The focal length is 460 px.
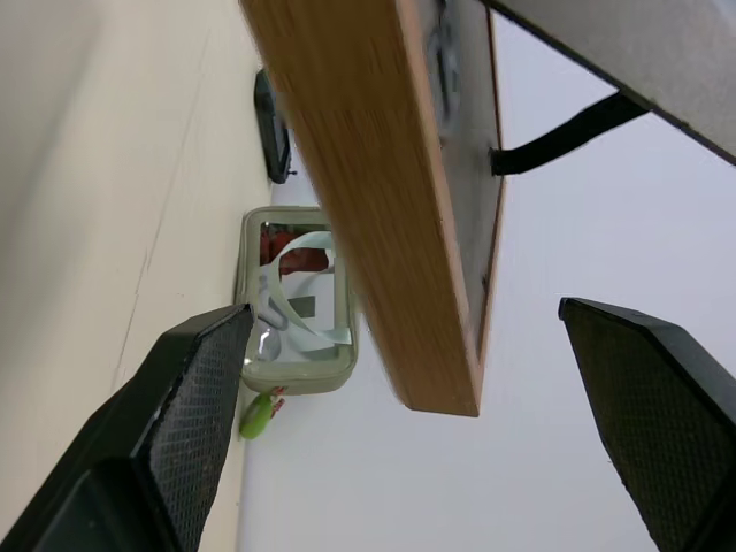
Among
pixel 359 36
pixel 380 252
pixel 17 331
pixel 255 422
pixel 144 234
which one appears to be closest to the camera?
pixel 359 36

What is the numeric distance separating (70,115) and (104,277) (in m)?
0.08

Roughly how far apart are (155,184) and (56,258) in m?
0.12

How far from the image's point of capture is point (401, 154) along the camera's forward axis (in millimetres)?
75

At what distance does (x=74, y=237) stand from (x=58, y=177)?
0.097ft

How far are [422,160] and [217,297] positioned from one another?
1.406ft

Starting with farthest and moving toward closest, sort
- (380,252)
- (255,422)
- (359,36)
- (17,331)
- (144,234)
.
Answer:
1. (255,422)
2. (144,234)
3. (17,331)
4. (380,252)
5. (359,36)

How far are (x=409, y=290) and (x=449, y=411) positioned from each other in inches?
1.85

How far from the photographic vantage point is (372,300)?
101 mm

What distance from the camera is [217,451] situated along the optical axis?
8.1 cm

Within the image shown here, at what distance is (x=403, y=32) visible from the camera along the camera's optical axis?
0.205 feet

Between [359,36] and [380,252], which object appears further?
[380,252]

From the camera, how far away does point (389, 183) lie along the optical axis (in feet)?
0.26

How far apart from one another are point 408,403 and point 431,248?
0.06m

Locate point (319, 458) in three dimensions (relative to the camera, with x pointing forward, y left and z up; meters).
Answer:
(0.585, 0.056, -0.235)

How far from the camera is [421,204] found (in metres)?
0.08

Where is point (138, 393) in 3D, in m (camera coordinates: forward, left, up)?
(0.063, 0.031, -0.016)

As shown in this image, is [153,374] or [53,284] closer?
[153,374]

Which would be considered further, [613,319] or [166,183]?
[166,183]

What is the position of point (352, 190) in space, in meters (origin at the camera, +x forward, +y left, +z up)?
(0.081, 0.002, 0.015)

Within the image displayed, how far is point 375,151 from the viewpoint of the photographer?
0.248ft

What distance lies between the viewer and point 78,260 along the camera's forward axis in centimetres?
22.5

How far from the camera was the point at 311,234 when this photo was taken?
0.57 meters
